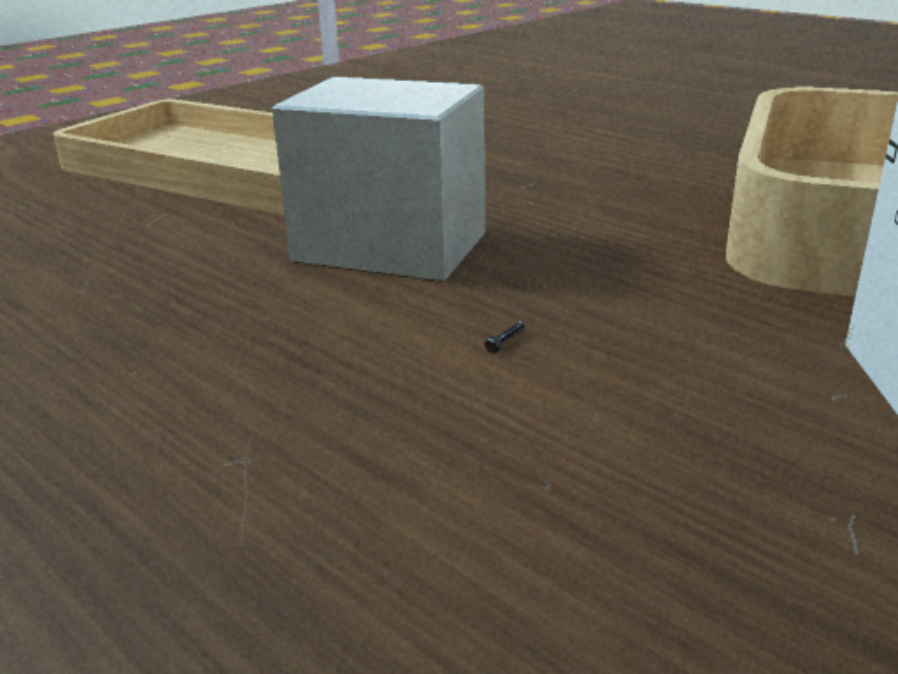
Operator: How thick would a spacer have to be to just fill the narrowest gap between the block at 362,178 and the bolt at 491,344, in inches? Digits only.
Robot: 1.7
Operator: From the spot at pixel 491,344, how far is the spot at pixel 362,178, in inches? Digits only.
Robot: 3.2
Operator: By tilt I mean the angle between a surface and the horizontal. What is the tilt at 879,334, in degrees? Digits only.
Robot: 90
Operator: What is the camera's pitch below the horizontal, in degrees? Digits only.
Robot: 29
